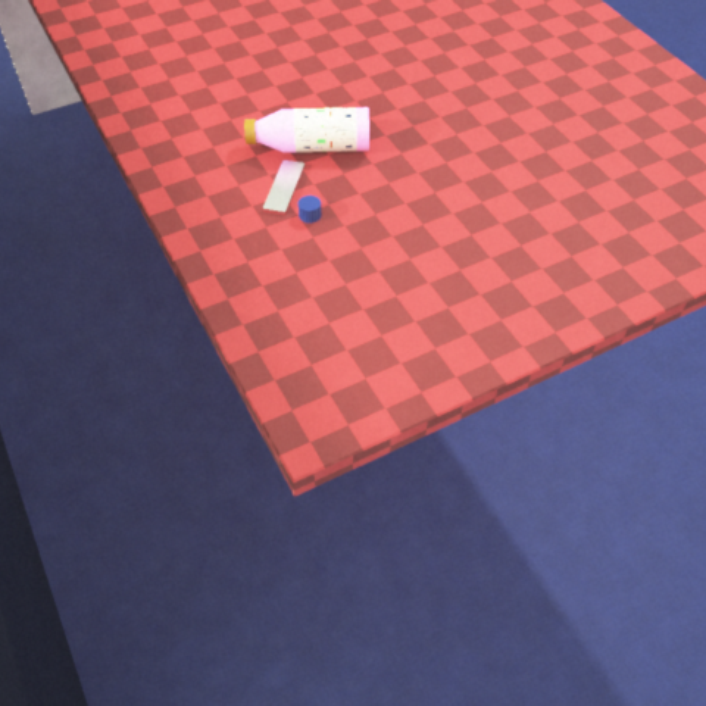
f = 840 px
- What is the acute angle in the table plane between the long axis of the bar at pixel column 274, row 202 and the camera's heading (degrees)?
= 13
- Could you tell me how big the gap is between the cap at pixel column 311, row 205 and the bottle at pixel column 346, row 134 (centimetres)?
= 8.4
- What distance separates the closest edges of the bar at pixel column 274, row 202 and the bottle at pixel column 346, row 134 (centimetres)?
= 1.1
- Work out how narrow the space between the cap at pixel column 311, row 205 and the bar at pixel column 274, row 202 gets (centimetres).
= 1.5
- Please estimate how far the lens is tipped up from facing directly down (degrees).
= 37
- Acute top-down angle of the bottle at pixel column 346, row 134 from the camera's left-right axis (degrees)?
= 2
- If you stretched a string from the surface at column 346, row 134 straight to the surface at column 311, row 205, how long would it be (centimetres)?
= 11.3
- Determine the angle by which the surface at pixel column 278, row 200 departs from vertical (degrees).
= 89
